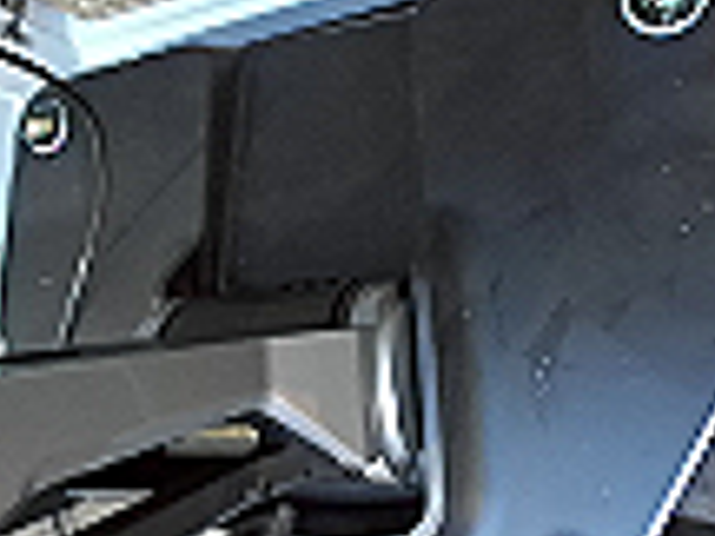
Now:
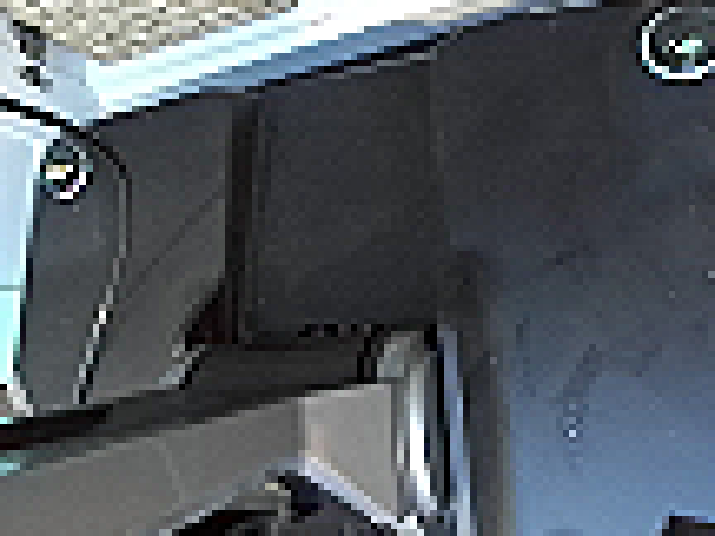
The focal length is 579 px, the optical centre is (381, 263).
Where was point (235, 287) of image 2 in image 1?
[214, 242]
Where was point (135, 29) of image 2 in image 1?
out of view
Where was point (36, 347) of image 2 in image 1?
[16, 300]
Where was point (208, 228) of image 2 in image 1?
[187, 183]
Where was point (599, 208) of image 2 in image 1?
[574, 163]
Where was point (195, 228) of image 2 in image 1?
[174, 183]
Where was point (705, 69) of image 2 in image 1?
[684, 23]
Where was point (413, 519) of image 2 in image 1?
[380, 460]
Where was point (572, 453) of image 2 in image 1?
[542, 405]
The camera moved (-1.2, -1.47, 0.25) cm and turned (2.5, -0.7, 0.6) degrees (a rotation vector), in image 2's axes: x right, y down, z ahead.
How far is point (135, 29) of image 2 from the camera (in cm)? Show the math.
Same point in image 1: out of view, so can't triangulate
Estimated depth ≈ 70.1 cm
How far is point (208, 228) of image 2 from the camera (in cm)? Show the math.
Same point in image 1: (187, 183)
Lens distortion: small
Without the rotation = (187, 183) rotated by (-2.5, 0.7, -0.6) degrees = (195, 211)
Disparity in y = 211 − 228 = -17 px
Pixels from centre = 211 − 263 = -52 px
Depth = (focal length × move down − pixels from centre × move ahead) / disparity = (579 × (-1.47) − (-52) × 0.25) / (-17) = (-851.13 − (-13)) / (-17) = -838.13 / (-17) = 49.3 cm
